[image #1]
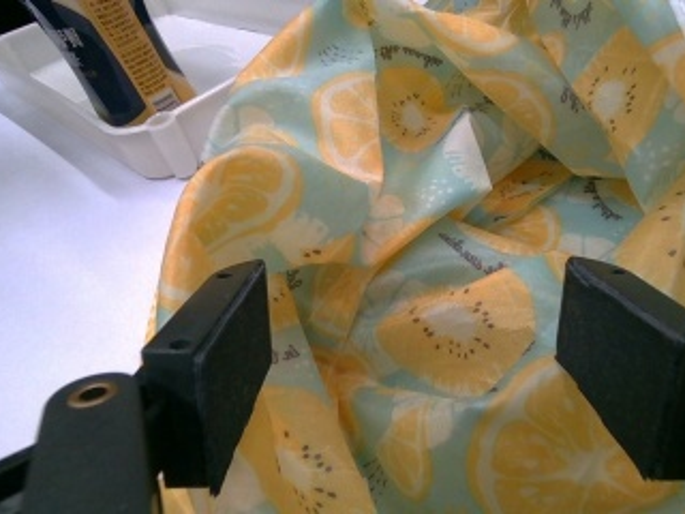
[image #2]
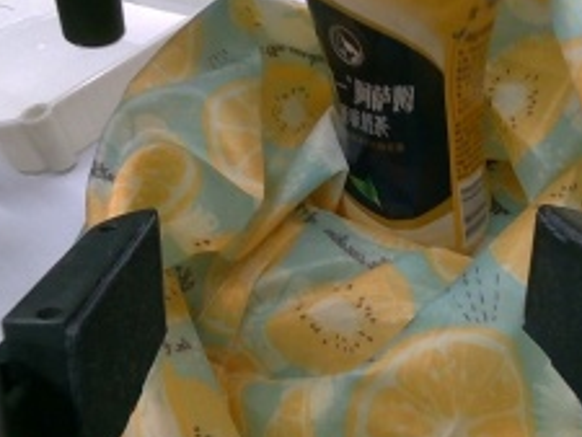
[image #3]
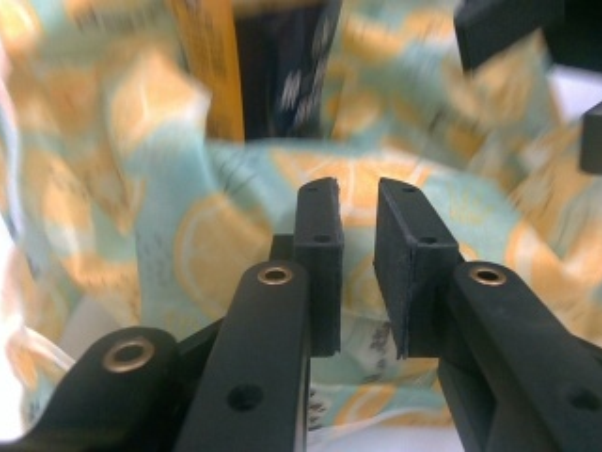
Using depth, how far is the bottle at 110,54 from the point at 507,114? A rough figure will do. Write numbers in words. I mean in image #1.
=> twenty-one centimetres
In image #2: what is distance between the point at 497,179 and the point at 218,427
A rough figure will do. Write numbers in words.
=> fourteen centimetres
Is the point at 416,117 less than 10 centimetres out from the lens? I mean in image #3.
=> no
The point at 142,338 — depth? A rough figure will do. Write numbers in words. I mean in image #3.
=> six centimetres
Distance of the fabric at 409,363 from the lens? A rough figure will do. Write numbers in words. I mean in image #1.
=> fifteen centimetres
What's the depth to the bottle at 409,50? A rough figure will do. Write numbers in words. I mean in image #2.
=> sixteen centimetres
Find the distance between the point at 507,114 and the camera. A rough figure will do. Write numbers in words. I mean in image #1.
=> eighteen centimetres
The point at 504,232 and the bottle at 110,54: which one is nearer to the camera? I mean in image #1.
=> the point at 504,232
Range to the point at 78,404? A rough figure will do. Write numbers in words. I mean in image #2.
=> seven centimetres
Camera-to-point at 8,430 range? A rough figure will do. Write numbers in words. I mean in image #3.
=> fifteen centimetres
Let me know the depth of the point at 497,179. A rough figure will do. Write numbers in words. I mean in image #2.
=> twenty-two centimetres
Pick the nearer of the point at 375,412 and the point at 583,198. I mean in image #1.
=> the point at 375,412
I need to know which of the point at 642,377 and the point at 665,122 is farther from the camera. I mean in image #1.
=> the point at 665,122
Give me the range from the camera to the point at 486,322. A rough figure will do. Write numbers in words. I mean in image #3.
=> six centimetres
